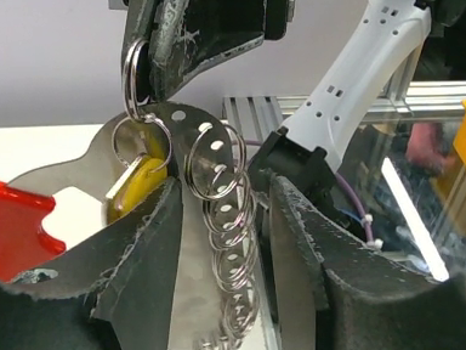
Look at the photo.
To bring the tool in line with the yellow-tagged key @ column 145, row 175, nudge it left.
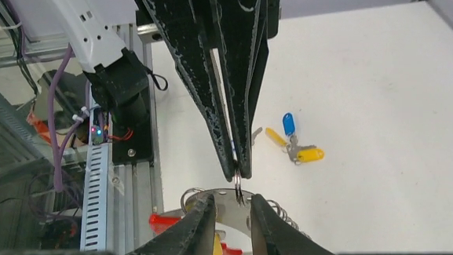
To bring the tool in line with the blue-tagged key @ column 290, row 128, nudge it right.
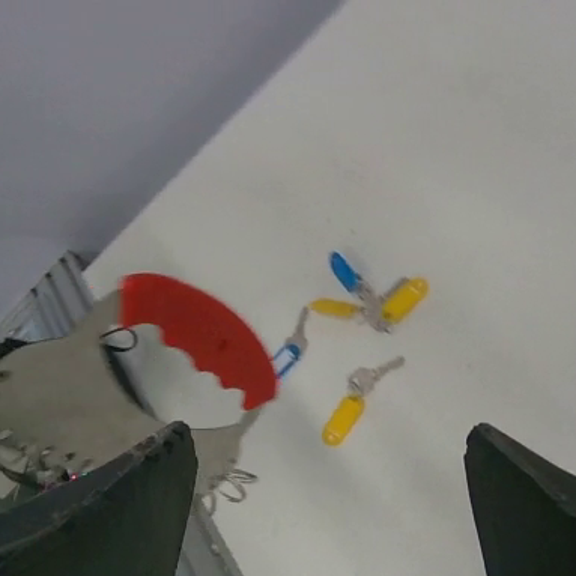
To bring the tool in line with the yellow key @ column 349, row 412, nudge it right.
